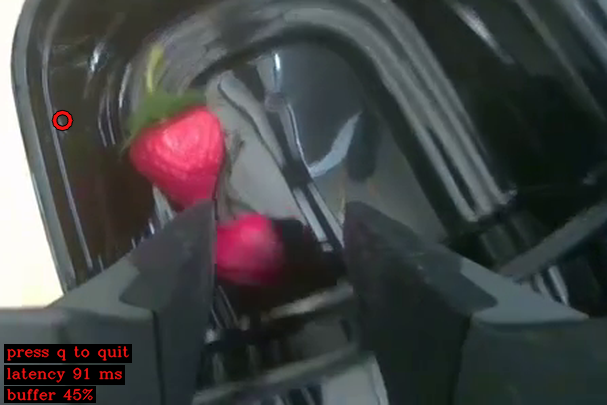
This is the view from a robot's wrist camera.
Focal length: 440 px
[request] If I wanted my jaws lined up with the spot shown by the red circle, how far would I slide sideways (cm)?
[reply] Left by 6 centimeters.
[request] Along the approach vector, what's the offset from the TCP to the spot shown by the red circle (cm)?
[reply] 2 centimeters.
